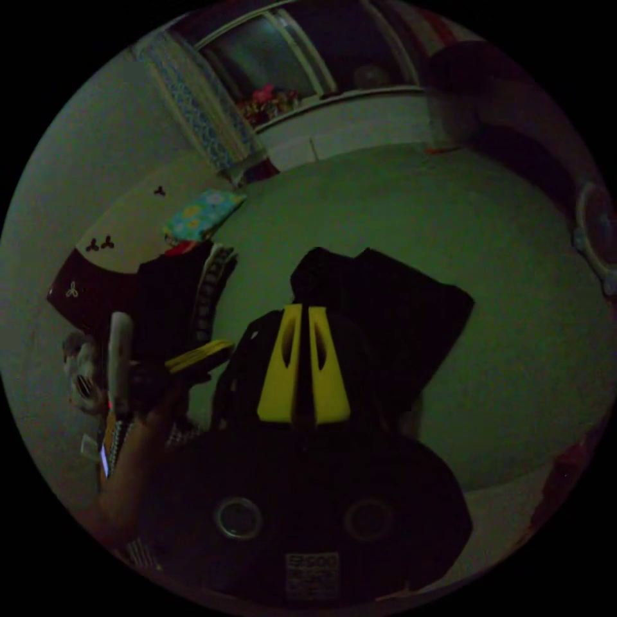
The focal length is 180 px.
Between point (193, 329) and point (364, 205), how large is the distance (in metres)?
0.63

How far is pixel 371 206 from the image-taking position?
0.49 meters

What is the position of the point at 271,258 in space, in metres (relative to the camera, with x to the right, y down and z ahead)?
(-0.119, -0.171, 0.534)

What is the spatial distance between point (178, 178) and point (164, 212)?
13.24 inches

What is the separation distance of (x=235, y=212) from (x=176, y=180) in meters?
0.73

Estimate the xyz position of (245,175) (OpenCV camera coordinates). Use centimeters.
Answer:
(-63.0, -134.3, 138.9)

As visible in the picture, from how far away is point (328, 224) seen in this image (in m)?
0.52

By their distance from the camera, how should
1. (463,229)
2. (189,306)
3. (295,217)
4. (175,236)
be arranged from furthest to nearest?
1. (175,236)
2. (295,217)
3. (189,306)
4. (463,229)

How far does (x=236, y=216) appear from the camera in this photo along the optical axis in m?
0.98

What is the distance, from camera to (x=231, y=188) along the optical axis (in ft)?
4.82

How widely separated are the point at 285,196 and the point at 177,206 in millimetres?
1010

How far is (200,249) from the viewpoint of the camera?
1.741 ft

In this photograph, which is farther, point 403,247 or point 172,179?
point 172,179

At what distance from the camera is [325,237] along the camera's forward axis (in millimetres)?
483

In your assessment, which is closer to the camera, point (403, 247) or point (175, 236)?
point (403, 247)

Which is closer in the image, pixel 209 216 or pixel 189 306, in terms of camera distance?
pixel 189 306

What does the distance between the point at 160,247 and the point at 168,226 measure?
0.20 metres

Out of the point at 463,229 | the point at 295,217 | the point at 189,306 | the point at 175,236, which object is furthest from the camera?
the point at 175,236

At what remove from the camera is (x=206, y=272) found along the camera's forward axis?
0.50 m

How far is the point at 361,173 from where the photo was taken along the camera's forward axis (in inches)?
26.92

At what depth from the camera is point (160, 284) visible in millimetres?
428

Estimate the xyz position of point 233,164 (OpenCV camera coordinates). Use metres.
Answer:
(-0.693, -1.352, 1.220)

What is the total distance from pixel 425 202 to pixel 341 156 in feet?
3.36
